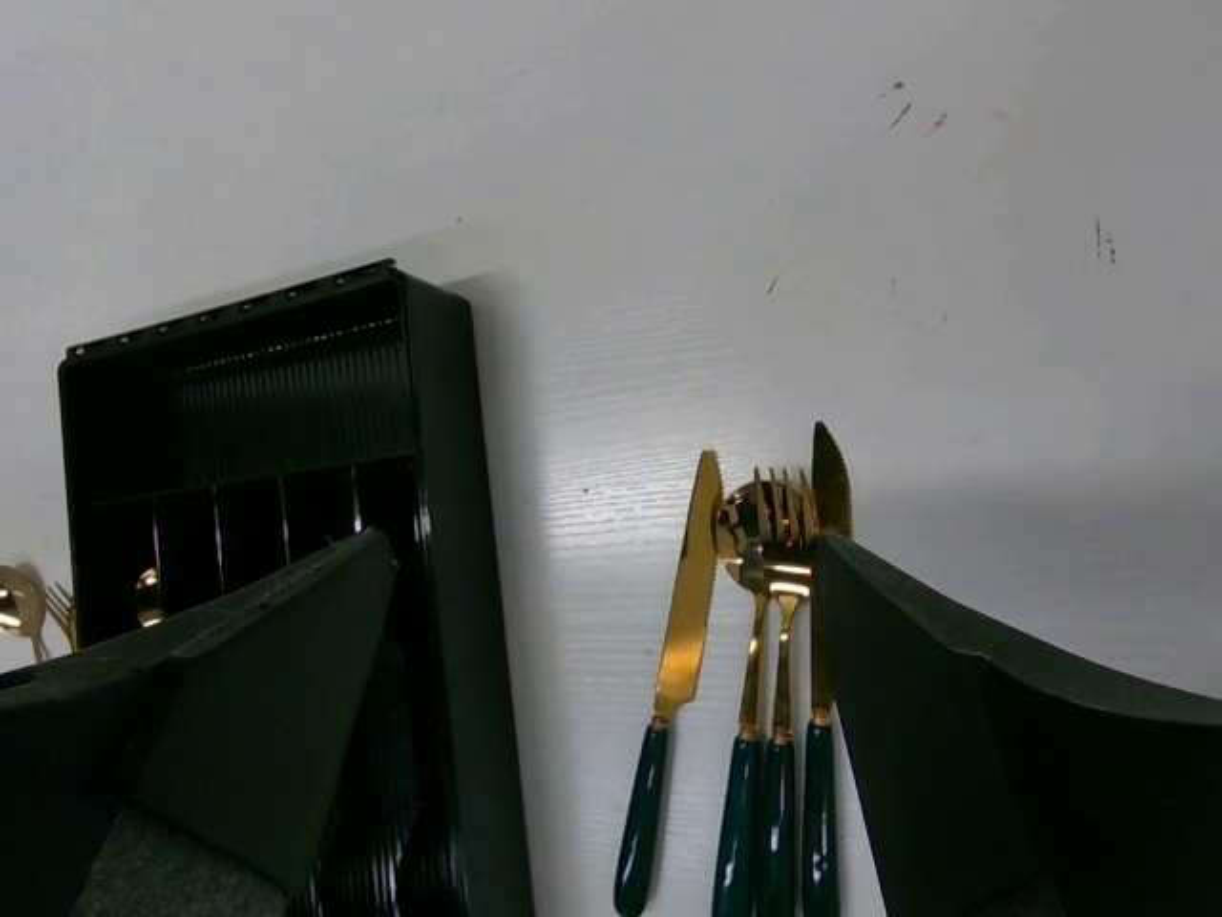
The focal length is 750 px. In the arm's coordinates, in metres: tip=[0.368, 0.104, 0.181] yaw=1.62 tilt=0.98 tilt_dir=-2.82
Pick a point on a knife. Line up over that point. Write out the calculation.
Knife: at (697, 558)
Spot straight below the gripper: (761, 523)
Gap right in the image ≈ -0.030 m
Gap up in the image ≈ -0.016 m
Image right, in the arm's axes = (cos(yaw), sin(yaw)) = (cos(1.62), sin(1.62)) = (-0.049, 0.999)
Image up, in the arm's axes = (-sin(yaw), cos(yaw)) = (-0.999, -0.049)
Move = gap right · image right + gap up · image up = -0.030 · (-0.049, 0.999) + (-0.016) · (-0.999, -0.049) = (0.017, -0.029) m
Goal = tip + move = (0.368, 0.104) + (0.017, -0.029) = (0.385, 0.075) m
Distance to move = √(0.017² + (-0.029)²) = 0.034 m
Lined up to begin with (within 0.02 m)? 0.034 ≥ 0.02, so no
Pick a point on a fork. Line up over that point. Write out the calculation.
Fork: at (791, 530)
Spot straight below the gripper: (761, 523)
Gap right in the image ≈ 0.011 m
Gap up in the image ≈ -0.004 m
Image right, in the arm's axes = (cos(yaw), sin(yaw)) = (cos(1.62), sin(1.62)) = (-0.049, 0.999)
Image up, in the arm's axes = (-sin(yaw), cos(yaw)) = (-0.999, -0.049)
Move = gap right · image right + gap up · image up = 0.011 · (-0.049, 0.999) + (-0.004) · (-0.999, -0.049) = (0.003, 0.011) m
Goal = tip + move = (0.368, 0.104) + (0.003, 0.011) = (0.371, 0.115) m
Distance to move = √(0.003² + 0.011²) = 0.011 m
Lined up to begin with (within 0.02 m)? 0.011 < 0.02, so yes
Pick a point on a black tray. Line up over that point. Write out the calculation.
Black tray: at (243, 434)
Spot straight below the gripper: (761, 523)
Gap right in the image ≈ -0.273 m
Gap up in the image ≈ 0.041 m
Image right, in the arm's axes = (cos(yaw), sin(yaw)) = (cos(1.62), sin(1.62)) = (-0.049, 0.999)
Image up, in the arm's axes = (-sin(yaw), cos(yaw)) = (-0.999, -0.049)
Move = gap right · image right + gap up · image up = -0.273 · (-0.049, 0.999) + 0.041 · (-0.999, -0.049) = (-0.028, -0.275) m
Goal = tip + move = (0.368, 0.104) + (-0.028, -0.275) = (0.340, -0.171) m
Distance to move = √((-0.028)² + (-0.275)²) = 0.276 m
Lined up to begin with (within 0.02 m)? 0.276 ≥ 0.02, so no
